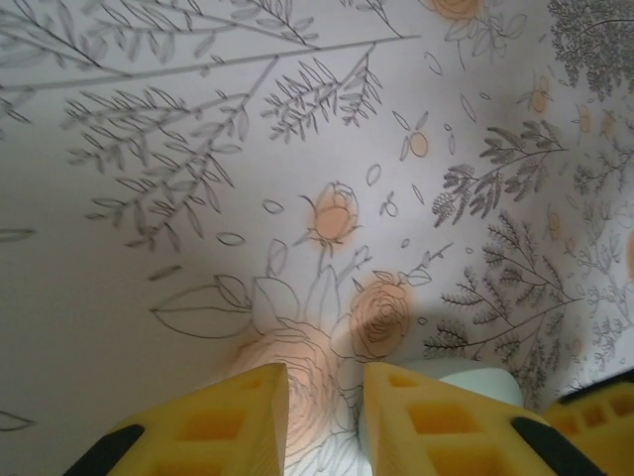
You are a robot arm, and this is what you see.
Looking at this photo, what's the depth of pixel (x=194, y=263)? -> Its depth is about 3.9 inches.
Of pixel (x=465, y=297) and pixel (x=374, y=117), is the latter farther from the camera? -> no
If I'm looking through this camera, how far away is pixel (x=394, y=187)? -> About 5.4 inches from the camera.
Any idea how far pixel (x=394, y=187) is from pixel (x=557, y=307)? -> About 4.8 inches, straight-line.
